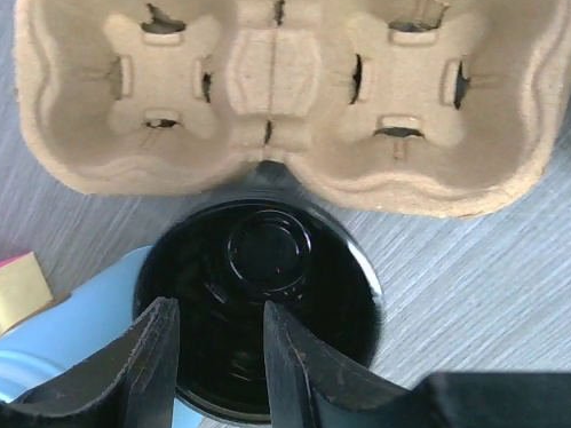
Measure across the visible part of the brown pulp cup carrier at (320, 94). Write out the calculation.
Physical size ≈ 21.1 cm
Opposite edges: (18, 94), (568, 94)
Size in the image = 568 - 18 = 550 px
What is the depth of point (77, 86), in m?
0.20
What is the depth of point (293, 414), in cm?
8.3
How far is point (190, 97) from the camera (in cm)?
22.3
